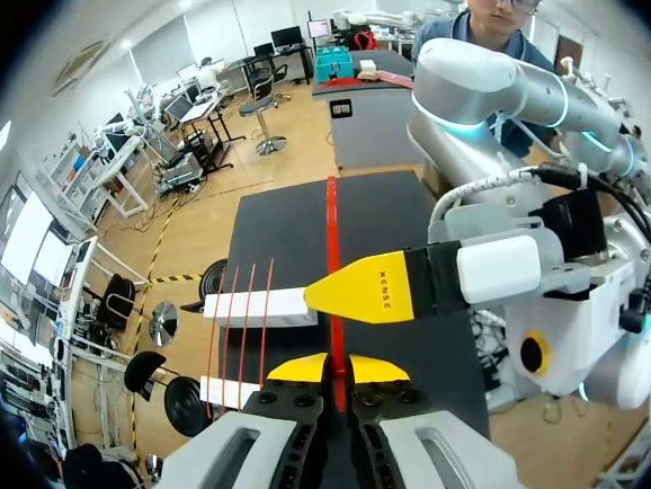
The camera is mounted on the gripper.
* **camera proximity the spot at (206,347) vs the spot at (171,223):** The spot at (206,347).
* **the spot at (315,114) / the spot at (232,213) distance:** 5.8 ft.
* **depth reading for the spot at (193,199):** 7.5 ft.
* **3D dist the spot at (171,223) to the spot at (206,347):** 4.7 ft.
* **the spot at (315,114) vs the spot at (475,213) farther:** The spot at (315,114).
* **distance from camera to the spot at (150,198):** 8.3 ft.
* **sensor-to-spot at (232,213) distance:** 6.7 ft.
